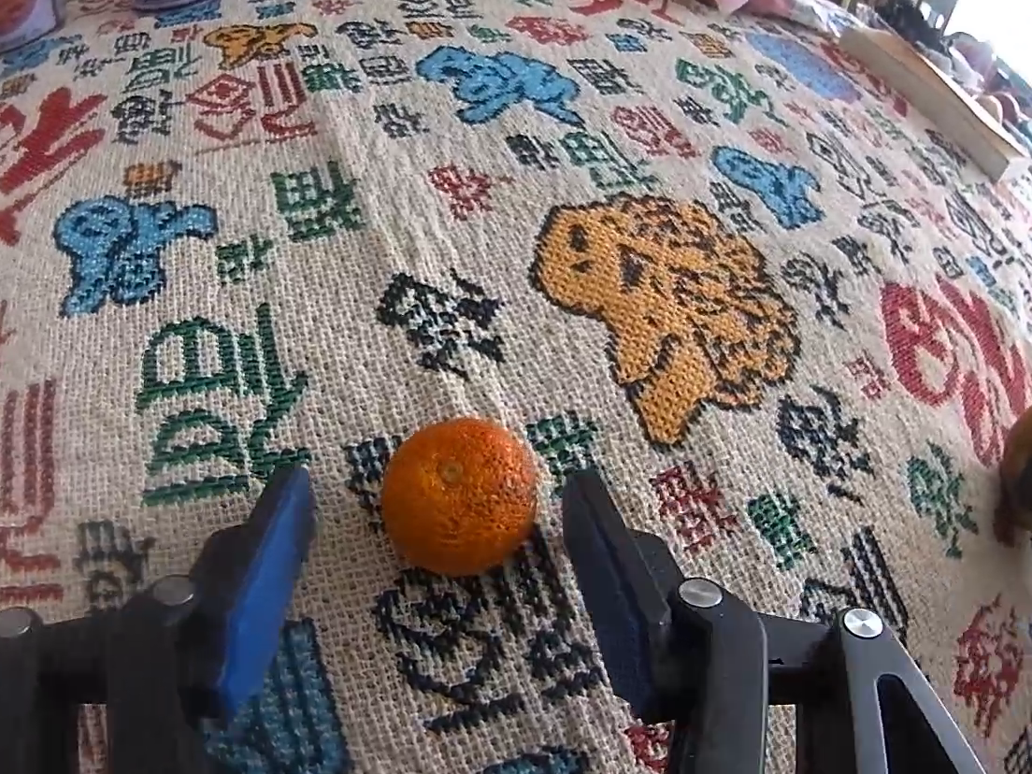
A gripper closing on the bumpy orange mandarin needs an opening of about 31mm.
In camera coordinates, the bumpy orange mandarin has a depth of 107mm.
